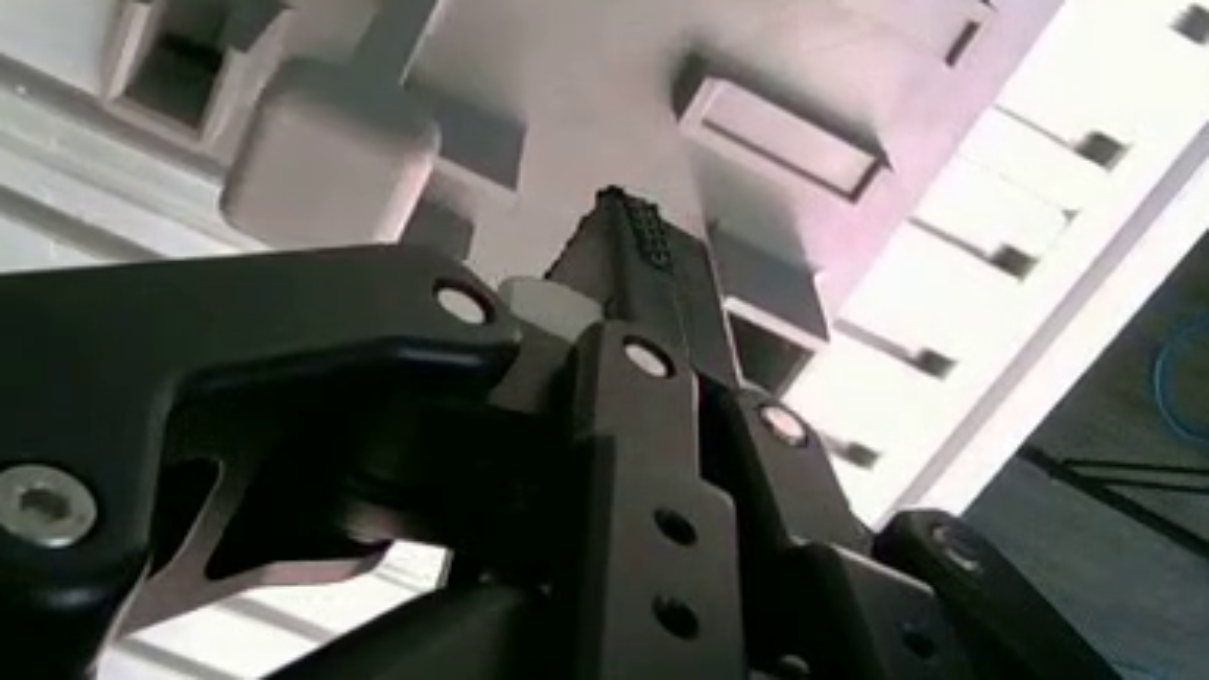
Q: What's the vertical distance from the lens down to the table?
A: about 12.6 inches
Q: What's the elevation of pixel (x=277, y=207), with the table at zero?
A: about 5.6 inches
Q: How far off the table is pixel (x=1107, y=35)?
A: about 0.0 inches
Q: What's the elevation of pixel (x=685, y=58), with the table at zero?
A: about 0.0 inches
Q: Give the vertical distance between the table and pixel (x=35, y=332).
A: about 9.7 inches
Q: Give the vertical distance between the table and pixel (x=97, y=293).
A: about 9.4 inches
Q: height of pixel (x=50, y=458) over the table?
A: about 10.2 inches
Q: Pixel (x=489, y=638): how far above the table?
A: about 10.2 inches
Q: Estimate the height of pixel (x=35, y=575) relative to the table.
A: about 10.6 inches
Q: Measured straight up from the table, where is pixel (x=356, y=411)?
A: about 9.2 inches
